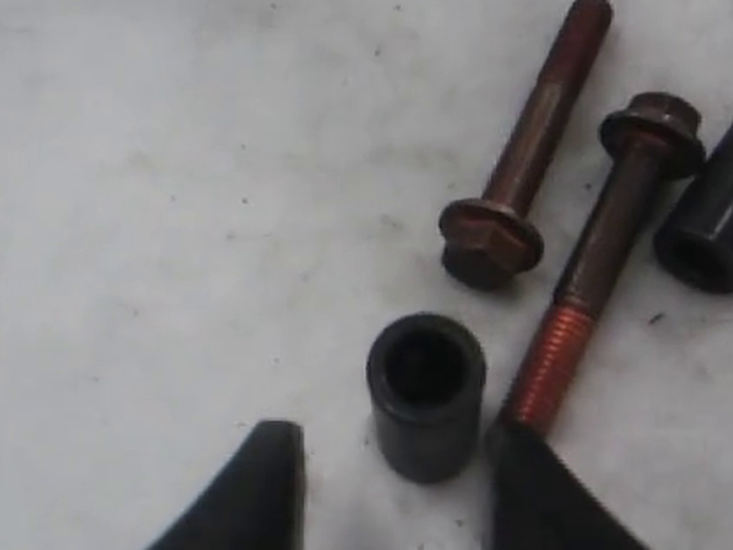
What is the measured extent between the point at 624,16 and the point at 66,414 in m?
0.15

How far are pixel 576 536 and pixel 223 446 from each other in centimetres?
8.7

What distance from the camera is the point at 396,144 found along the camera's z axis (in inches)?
7.30

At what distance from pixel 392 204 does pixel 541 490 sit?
0.303 feet

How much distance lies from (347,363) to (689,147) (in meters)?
0.08

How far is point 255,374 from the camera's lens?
6.52 inches

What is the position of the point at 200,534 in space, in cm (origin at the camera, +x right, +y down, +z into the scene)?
(-1.6, 2.5, 8.7)

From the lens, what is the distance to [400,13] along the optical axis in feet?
0.66

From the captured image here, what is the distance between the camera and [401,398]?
0.450ft

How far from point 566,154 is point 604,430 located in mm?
59

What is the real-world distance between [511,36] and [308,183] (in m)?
0.06

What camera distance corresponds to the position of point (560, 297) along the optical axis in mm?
157

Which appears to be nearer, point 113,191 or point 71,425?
point 71,425

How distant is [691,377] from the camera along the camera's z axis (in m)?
0.16

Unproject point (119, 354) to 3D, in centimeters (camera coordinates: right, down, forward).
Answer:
(-4.8, 1.5, 17.0)

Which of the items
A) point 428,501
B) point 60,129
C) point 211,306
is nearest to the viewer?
point 428,501

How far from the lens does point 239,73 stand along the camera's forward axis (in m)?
0.20

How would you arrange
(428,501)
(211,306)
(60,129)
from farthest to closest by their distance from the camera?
(60,129), (211,306), (428,501)

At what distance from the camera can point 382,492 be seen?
153mm

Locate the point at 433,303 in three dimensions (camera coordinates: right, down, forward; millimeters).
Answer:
(13, 5, 168)

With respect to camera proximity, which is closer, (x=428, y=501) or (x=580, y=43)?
(x=428, y=501)

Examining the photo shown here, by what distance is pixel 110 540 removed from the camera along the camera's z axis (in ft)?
0.51

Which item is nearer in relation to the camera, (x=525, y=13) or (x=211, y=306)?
(x=211, y=306)
